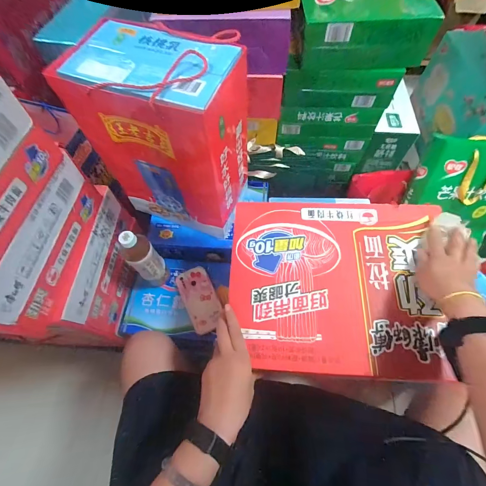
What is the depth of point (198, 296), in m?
0.68
